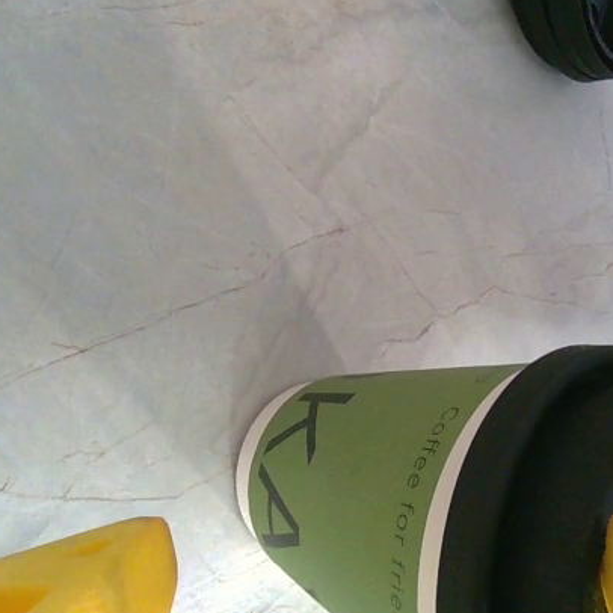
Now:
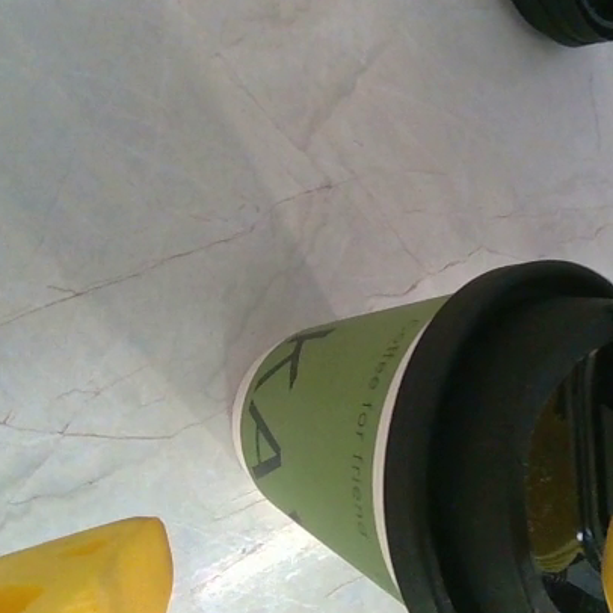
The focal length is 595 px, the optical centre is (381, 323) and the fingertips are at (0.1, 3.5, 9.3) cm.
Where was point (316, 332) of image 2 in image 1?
[332, 394]
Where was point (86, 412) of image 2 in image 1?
[89, 475]
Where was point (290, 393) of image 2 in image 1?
[309, 467]
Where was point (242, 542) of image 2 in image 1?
[250, 605]
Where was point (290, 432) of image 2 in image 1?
[311, 513]
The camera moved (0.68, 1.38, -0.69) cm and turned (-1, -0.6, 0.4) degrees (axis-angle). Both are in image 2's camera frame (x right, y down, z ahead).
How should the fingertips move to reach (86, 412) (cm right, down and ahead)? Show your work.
Match in image 1: (89, 475)
Lens distortion: small
Without the rotation = (89, 475) rotated by (1, 0.6, -0.4) degrees = (99, 465)
Disparity in y = 465 − 412 = 53 px
Pixels from centre = 465 − 323 = 142 px
Depth = (focal length × move down − pixels from centre × move ahead) / disparity = (595 × 1.38 − 142 × (-0.69)) / 53 = (821.1 − (-97.98)) / 53 = 919.08 / 53 = 17.3 cm
Right of the camera = (x − centre x) × depth / focal length = (86 − 381) × 17.3 / 595 = -8.6 cm
Down from the camera = (y − centre y) × depth / focal length = (412 − 323) × 17.3 / 595 = 2.6 cm
Offset = (right, down, depth) − fingertips = (-8.6, 2.6, 17.3) − (0.1, 3.5, 9.3) = (-8.7, -0.9, 8.0) cm
If I closed now, would that point be between the fingertips? no
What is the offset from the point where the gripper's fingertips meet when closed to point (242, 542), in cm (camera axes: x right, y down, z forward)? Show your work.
Match in image 1: (250, 605)
Lens distortion: small
Without the rotation = (250, 605) rotated by (1, 0.6, -0.4) degrees = (259, 593)
Disparity in y = 593 − 542 = 51 px
Pixels from centre = 593 − 323 = 270 px
Depth = (focal length × move down − pixels from centre × move ahead) / disparity = (595 × 1.38 − 270 × (-0.69)) / 51 = (821.1 − (-186.3)) / 51 = 1007.4 / 51 = 19.8 cm
Right of the camera = (x − centre x) × depth / focal length = (242 − 381) × 19.8 / 595 = -4.6 cm
Down from the camera = (y − centre y) × depth / focal length = (542 − 323) × 19.8 / 595 = 7.3 cm
Offset = (right, down, depth) − fingertips = (-4.6, 7.3, 19.8) − (0.1, 3.5, 9.3) = (-4.7, 3.8, 10.5) cm
If I closed now, would that point be between the fingertips? no
